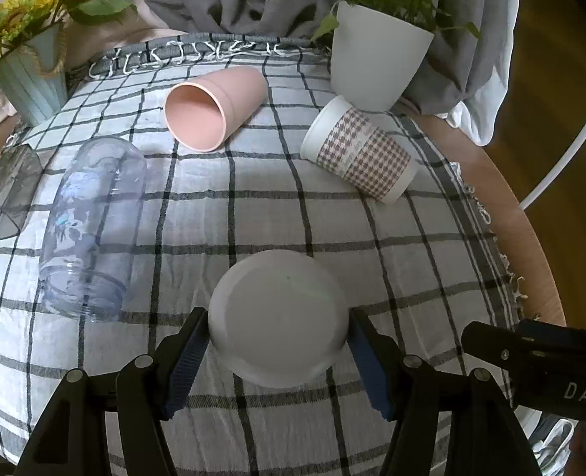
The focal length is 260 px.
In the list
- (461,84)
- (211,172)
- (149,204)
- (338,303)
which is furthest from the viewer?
(461,84)

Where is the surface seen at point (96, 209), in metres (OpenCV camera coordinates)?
(-0.115, -0.018, 0.118)

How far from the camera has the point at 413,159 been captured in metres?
0.200

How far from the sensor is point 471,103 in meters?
0.369

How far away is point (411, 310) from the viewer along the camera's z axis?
0.590ft

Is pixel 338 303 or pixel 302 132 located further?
pixel 302 132

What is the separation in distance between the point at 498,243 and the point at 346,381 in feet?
0.861

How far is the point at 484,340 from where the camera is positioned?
10.1 centimetres

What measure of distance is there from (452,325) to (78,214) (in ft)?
0.917

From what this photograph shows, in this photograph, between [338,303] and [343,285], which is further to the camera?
[343,285]

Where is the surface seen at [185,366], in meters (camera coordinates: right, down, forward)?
(-0.036, 0.043, 0.074)

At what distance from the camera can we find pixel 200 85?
0.579 ft

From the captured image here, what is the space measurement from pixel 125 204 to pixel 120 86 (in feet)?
1.073

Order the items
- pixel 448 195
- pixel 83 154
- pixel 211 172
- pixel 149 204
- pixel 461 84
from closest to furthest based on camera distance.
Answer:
pixel 83 154, pixel 149 204, pixel 211 172, pixel 448 195, pixel 461 84

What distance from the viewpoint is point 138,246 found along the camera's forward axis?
0.170 m

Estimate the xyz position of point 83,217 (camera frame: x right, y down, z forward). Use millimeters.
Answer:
(-118, -13, 110)

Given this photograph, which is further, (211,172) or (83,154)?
(211,172)

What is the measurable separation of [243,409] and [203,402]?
0.024 meters

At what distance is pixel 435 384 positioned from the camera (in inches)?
2.33

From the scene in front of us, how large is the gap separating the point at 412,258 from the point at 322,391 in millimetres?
133

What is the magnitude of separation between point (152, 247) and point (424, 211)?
25.2cm

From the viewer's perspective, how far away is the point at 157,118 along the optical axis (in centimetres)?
25.5

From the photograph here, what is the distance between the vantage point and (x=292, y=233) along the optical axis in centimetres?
19.8
